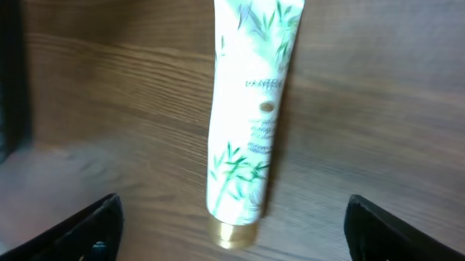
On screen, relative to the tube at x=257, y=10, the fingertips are lower.
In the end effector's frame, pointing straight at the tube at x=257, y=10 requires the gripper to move up.
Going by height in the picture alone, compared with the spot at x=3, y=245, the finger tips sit higher.
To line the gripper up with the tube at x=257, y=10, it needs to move 1.7 cm to the right.
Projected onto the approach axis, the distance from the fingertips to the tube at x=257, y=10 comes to 13.1 cm.
